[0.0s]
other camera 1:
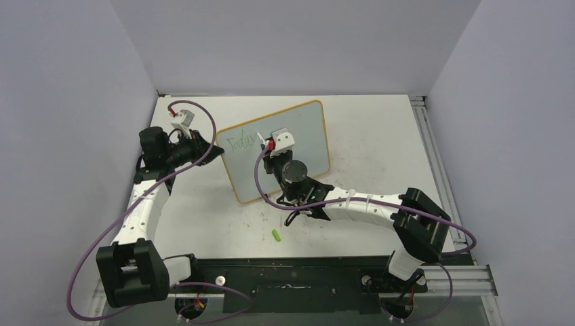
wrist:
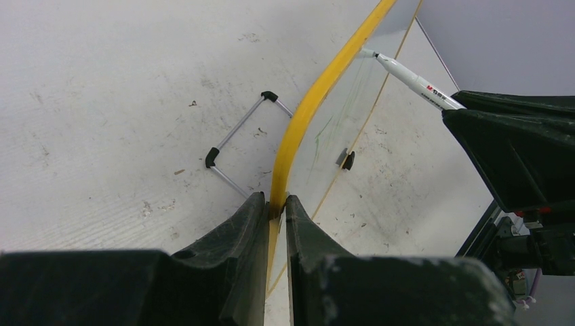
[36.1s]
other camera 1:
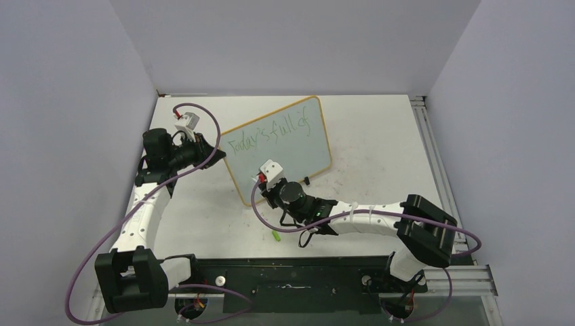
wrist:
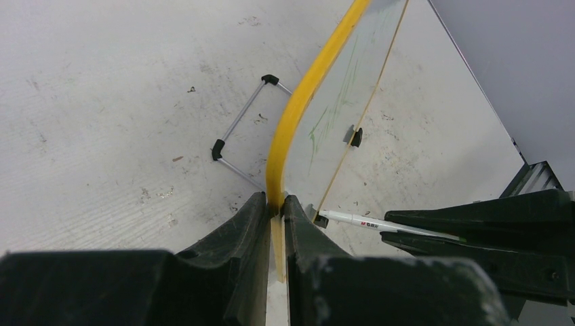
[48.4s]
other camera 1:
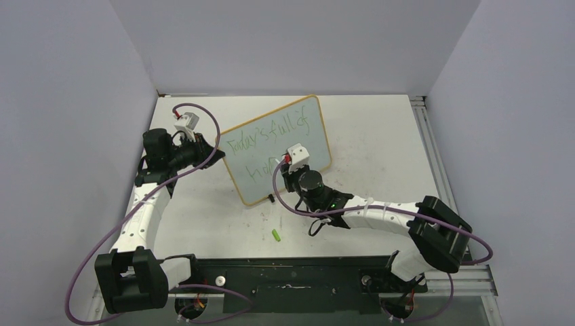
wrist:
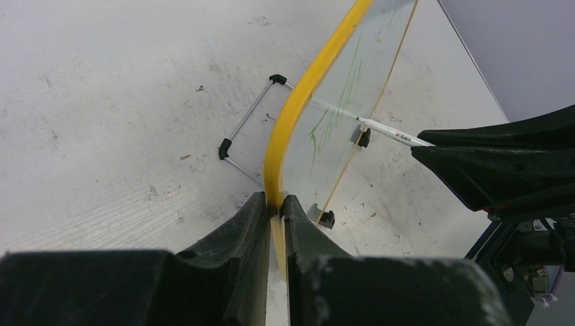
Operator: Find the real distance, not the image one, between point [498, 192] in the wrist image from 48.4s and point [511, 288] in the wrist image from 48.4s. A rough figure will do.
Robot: 0.41 meters
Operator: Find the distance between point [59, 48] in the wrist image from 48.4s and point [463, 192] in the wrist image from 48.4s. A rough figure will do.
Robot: 0.44 meters
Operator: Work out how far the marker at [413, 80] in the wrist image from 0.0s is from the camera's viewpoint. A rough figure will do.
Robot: 0.19 meters
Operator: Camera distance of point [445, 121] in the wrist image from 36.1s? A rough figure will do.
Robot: 0.60 meters
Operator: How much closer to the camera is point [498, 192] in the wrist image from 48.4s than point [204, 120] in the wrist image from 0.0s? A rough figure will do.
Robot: 0.12 meters
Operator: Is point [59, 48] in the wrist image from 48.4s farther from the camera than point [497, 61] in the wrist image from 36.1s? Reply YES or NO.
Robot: NO
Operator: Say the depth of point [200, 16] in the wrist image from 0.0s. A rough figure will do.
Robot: 0.42 meters
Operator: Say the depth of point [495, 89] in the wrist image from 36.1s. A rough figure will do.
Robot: 0.75 meters
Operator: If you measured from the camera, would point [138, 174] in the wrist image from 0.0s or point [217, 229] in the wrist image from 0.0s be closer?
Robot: Point [217, 229] in the wrist image from 0.0s
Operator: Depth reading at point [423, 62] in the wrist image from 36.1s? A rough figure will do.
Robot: 0.62 meters
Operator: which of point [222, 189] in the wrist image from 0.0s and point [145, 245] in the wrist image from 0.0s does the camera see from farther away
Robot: Point [222, 189] in the wrist image from 0.0s
